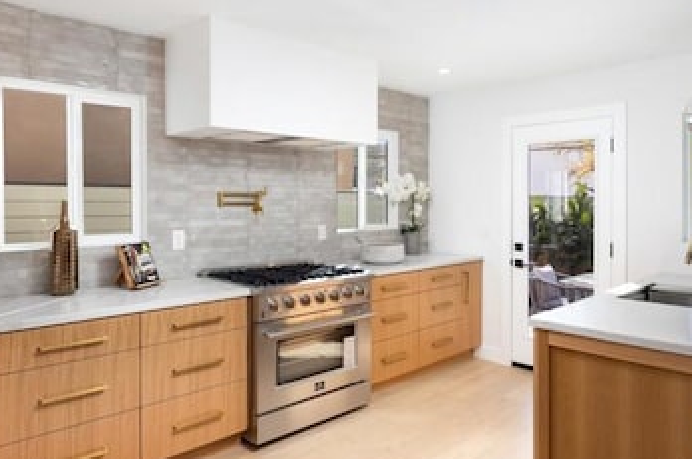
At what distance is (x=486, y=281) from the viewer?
15.4 feet

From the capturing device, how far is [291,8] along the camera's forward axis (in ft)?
9.04

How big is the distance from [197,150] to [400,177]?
1.84 metres

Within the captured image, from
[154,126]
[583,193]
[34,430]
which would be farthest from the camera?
[583,193]

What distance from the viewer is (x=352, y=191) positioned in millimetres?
4469

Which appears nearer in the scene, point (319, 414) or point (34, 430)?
point (34, 430)

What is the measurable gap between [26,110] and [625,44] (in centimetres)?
349

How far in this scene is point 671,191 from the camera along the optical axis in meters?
3.63

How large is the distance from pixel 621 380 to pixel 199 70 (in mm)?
2500

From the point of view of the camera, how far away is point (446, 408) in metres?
3.60

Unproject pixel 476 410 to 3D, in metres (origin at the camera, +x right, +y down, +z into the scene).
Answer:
(0.85, 1.17, 3.56)

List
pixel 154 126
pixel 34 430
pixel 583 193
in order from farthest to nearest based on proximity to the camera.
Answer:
pixel 583 193 → pixel 154 126 → pixel 34 430

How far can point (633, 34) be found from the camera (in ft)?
10.4

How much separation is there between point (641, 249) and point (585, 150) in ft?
2.72

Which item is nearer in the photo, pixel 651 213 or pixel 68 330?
pixel 68 330

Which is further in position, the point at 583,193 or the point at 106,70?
the point at 583,193

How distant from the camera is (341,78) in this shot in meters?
3.50

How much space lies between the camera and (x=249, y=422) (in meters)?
3.01

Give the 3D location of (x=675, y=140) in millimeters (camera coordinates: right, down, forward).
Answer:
(2212, -605, 3604)

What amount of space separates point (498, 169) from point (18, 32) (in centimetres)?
346

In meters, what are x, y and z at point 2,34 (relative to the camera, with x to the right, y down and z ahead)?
(-1.69, -0.96, 2.70)

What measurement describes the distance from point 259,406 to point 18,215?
1586mm

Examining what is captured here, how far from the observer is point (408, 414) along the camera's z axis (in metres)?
3.48
